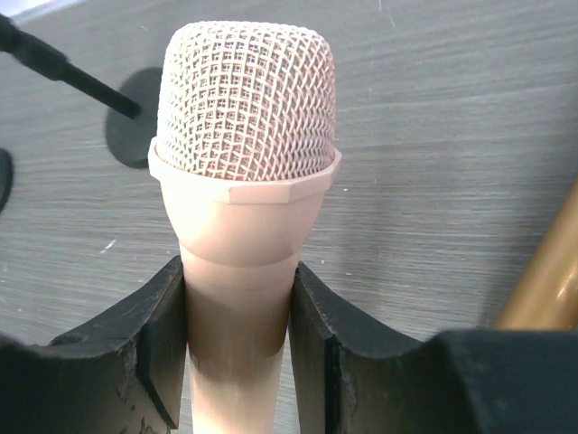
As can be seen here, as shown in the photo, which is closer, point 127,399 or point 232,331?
point 127,399

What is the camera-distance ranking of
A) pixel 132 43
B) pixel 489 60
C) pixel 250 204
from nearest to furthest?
1. pixel 250 204
2. pixel 489 60
3. pixel 132 43

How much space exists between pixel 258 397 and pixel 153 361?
0.066 meters

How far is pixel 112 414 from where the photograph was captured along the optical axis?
0.059 meters

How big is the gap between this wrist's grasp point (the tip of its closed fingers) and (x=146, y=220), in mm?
265

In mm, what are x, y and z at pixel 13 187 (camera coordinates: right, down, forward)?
(-370, -40, 487)

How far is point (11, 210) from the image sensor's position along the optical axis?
480 millimetres

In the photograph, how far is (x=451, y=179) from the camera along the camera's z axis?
0.279 meters

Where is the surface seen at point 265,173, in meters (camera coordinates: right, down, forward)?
(-0.005, -0.010, 0.089)

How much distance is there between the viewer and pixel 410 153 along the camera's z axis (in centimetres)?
29.3

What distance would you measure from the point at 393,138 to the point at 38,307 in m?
0.421

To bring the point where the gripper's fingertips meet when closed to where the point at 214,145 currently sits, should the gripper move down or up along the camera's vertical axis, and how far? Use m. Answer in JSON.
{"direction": "up", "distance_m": 0.036}

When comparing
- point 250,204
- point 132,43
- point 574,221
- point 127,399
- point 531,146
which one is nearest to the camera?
point 127,399

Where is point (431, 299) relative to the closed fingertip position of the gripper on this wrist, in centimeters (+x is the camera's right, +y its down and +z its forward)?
(11.2, 3.5, 12.1)

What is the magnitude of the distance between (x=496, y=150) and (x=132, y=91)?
33.8 cm

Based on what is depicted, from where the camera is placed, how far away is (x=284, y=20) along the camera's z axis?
1.177 ft

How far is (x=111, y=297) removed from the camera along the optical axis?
14.98 inches

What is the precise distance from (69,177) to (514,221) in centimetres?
44.5

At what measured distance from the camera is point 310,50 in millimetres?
90

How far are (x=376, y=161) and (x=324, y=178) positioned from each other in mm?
214

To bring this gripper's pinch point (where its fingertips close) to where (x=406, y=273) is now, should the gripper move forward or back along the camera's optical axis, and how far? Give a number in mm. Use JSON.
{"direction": "forward", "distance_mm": 130}

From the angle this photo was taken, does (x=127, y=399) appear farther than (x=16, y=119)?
No

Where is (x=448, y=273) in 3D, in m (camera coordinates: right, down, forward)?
(0.104, 0.037, 0.268)

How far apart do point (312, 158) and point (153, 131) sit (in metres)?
0.326

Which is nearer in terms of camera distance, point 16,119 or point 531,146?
point 531,146

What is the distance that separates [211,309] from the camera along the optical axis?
11.2 centimetres

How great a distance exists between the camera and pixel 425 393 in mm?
42
